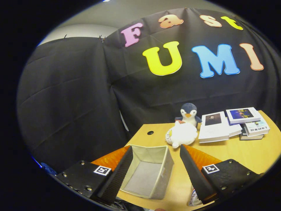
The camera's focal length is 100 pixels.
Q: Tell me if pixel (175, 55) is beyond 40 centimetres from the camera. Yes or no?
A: yes
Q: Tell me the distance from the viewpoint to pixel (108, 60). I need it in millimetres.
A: Depth: 969 millimetres.
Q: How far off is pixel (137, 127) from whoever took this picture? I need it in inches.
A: About 44.1 inches from the camera.
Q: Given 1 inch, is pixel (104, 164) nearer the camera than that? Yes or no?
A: no
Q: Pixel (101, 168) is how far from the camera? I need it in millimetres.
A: 71 millimetres from the camera.
